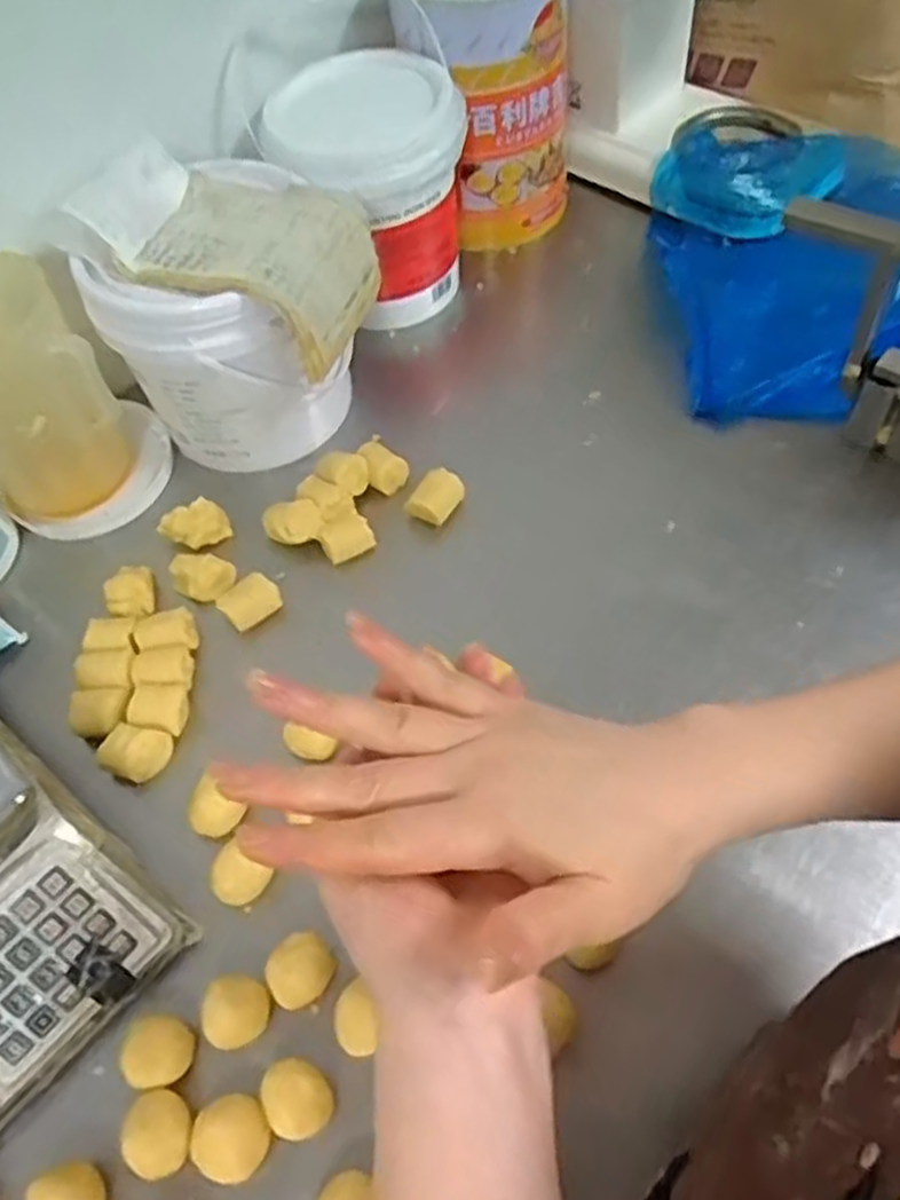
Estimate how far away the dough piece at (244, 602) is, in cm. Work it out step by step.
Endpoints: (228, 622), (275, 583)
Actual span ≈ 5.1 cm
Apparent span = √((275 - 228)² + (622 - 583)²) = 61 px
Focal length ≈ 850 px
Depth = focal length × actual span / apparent span = 850 × 5.1 / 61 = 71.1 cm
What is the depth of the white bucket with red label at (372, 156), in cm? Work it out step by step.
Endpoints: (368, 49), (370, 331)
Actual span ≈ 28.2 cm
Apparent span = √((370 - 368)² + (331 - 49)²) = 282 px
Depth = focal length × actual span / apparent span = 850 × 28.2 / 282 = 85.0 cm
